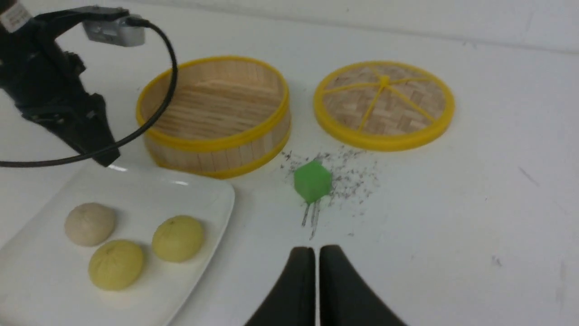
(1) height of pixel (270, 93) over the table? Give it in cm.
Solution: 3.2
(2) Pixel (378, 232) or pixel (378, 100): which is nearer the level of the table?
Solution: pixel (378, 232)
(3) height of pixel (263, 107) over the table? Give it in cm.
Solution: 3.1
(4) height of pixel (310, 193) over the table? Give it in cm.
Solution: 1.9
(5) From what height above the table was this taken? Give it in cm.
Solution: 39.7
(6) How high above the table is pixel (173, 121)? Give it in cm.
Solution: 3.1
